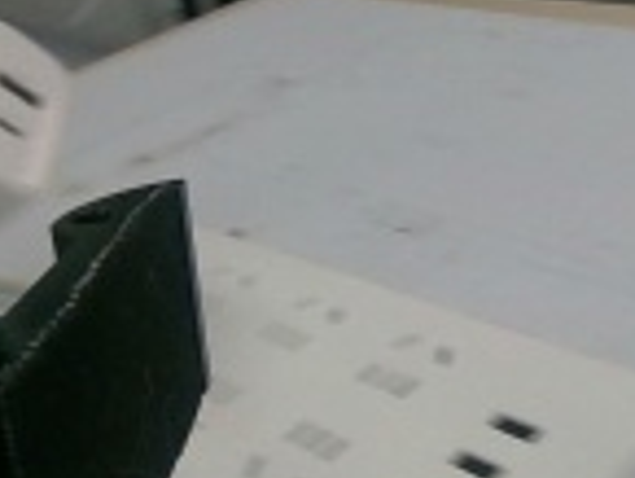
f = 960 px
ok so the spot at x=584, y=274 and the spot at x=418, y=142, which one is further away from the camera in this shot The spot at x=418, y=142
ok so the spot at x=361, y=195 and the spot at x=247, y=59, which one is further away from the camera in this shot The spot at x=247, y=59
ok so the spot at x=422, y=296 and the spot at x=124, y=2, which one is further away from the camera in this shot The spot at x=124, y=2
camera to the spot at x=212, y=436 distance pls About 24.2 centimetres
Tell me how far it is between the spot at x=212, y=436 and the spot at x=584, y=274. About 13.8 centimetres
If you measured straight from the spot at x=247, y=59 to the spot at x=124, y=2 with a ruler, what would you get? About 138.3 centimetres
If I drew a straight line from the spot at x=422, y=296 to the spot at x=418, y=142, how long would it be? About 12.9 centimetres
